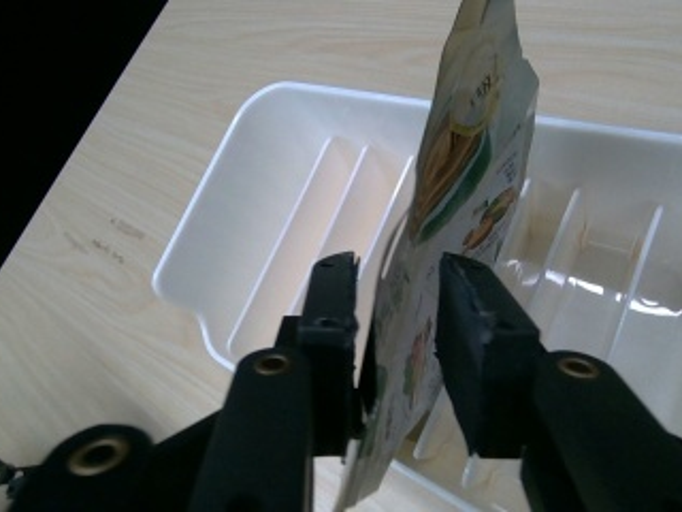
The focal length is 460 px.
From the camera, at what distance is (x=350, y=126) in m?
0.236

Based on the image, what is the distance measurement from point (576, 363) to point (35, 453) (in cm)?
41.8

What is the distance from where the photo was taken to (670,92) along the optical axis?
0.241m

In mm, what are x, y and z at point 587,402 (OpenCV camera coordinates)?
(33, 20, 61)

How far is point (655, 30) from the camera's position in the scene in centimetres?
25.5

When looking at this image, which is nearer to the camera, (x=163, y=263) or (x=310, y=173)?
(x=163, y=263)

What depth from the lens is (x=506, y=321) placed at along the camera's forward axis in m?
0.073

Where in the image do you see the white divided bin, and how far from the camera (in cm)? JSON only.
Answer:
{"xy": [220, 161], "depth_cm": 23.9}

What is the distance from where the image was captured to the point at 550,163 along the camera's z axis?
7.25 inches

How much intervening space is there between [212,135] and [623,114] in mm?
300

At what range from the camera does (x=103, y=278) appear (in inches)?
15.39

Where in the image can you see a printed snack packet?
(465, 137)

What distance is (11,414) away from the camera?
0.384 meters

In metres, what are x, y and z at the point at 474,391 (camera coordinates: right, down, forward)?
(0.022, 0.022, 0.075)

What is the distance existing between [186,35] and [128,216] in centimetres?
19.5

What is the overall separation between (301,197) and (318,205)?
0.039 ft

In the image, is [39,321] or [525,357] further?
[39,321]

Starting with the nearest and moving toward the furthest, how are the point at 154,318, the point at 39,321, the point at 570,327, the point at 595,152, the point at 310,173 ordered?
1. the point at 595,152
2. the point at 570,327
3. the point at 310,173
4. the point at 154,318
5. the point at 39,321

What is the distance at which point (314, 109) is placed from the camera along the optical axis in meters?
0.239
